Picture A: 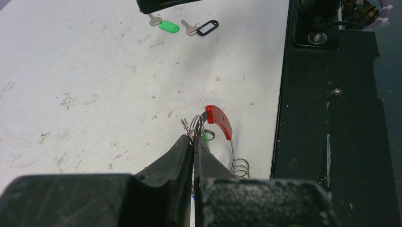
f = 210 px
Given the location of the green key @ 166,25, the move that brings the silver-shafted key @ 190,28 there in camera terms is 0.048 meters to the left, 0.011 meters up and 0.012 meters forward.
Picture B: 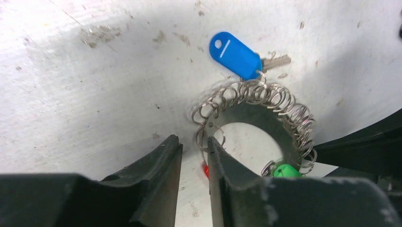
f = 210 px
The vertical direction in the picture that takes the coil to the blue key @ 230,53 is up.
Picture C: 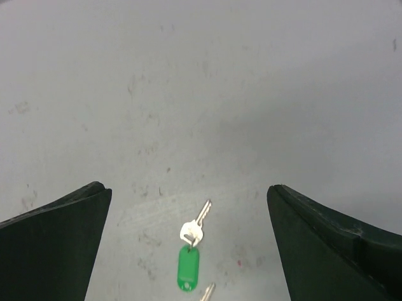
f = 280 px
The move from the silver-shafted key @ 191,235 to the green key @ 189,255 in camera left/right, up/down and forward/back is 0.002 meters to the left, 0.022 meters down and 0.005 meters back.
